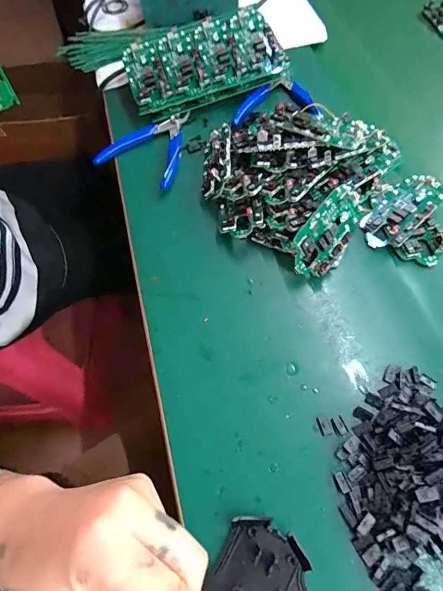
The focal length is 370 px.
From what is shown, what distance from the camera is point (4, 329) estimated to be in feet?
1.838

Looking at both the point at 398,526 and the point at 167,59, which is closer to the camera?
the point at 398,526

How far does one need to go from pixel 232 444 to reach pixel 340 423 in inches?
3.39

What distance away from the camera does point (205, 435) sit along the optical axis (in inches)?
11.54

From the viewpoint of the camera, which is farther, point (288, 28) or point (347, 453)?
point (288, 28)

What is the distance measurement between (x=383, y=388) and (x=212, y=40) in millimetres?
459

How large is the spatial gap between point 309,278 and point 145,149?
0.264 metres

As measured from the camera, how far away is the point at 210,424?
0.973ft

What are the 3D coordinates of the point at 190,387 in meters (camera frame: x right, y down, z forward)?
(-0.027, 0.078, 0.314)

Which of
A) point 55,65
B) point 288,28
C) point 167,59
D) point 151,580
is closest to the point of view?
point 151,580

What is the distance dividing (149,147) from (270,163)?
0.564 ft

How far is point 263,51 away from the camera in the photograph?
17.64 inches

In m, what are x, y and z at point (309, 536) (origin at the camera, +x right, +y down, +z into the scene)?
(0.061, 0.169, 0.260)

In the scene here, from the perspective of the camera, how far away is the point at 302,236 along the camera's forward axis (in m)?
0.327

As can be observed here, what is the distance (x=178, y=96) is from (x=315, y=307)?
313 mm

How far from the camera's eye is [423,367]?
0.992 feet

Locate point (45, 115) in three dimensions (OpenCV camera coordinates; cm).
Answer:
(-38.1, -38.9, 78.3)

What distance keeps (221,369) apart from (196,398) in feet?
0.104

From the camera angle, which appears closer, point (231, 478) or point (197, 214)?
point (231, 478)

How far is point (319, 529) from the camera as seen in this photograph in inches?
10.28

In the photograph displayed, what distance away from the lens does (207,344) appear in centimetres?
33.1

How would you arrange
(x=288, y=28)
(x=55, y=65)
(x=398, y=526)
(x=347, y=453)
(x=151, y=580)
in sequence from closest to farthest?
(x=151, y=580) → (x=398, y=526) → (x=347, y=453) → (x=288, y=28) → (x=55, y=65)

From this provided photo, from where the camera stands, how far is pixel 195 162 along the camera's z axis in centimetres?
43.3
